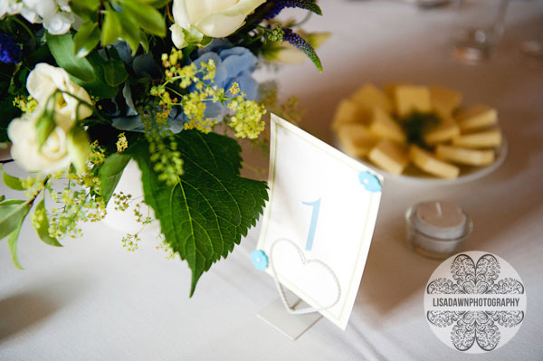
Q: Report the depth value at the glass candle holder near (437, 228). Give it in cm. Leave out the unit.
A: 60.2
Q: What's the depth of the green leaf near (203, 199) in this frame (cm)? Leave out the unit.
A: 52.0
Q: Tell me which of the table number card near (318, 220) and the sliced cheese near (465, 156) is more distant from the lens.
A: sliced cheese
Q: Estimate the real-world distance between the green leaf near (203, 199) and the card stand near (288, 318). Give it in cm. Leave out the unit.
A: 12.5
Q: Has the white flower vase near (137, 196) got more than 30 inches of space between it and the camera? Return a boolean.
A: false
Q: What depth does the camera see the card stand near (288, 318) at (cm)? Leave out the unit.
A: 57.4
